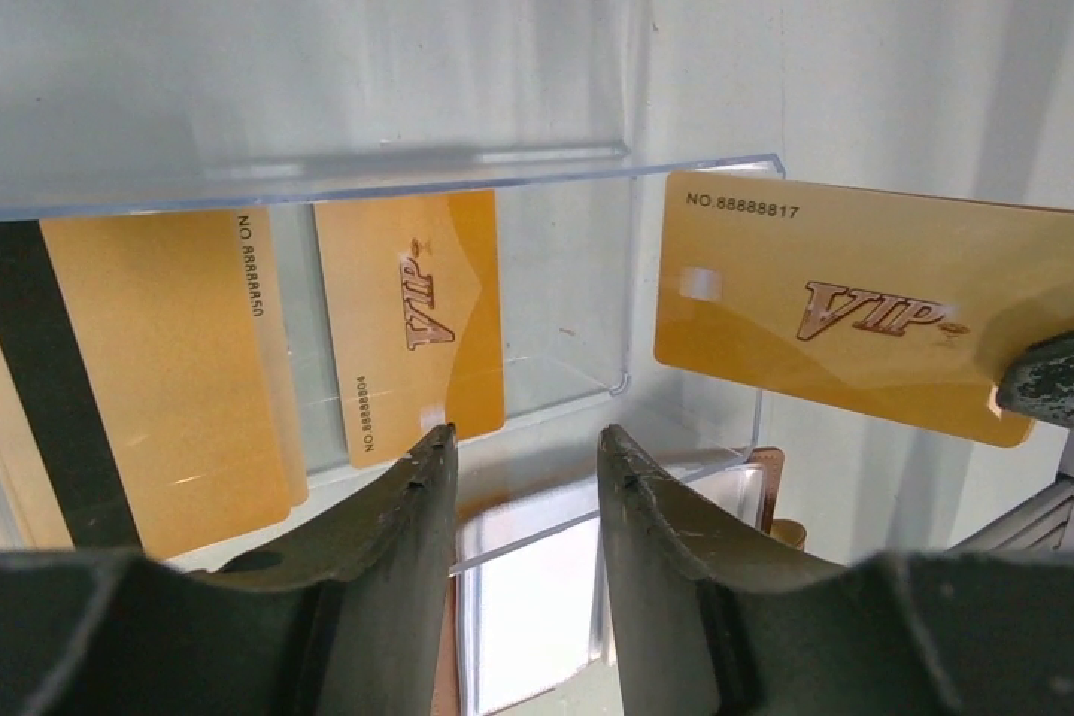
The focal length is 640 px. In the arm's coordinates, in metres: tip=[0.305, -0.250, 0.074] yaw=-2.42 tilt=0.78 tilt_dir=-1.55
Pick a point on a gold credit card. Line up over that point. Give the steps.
Gold credit card: pixel (859, 299)
Spot straight below the gripper: (419, 370)
Error right in the image ~ 0.063 m
Error up in the image ~ 0.032 m
Image right, in the arm's axes = (cos(yaw), sin(yaw)) = (cos(-2.42), sin(-2.42)) = (-0.751, -0.661)
Image up, in the arm's axes = (-sin(yaw), cos(yaw)) = (0.661, -0.751)
Move = error right * image right + error up * image up = 0.063 * (-0.751, -0.661) + 0.032 * (0.661, -0.751) = (-0.026, -0.066) m
Goal = tip + move = (0.305, -0.250) + (-0.026, -0.066) = (0.279, -0.316) m
Length of the move = sqrt((-0.026)**2 + (-0.066)**2) = 0.071 m
Already lined up (within 0.02 m)? 0.071 >= 0.02, so no
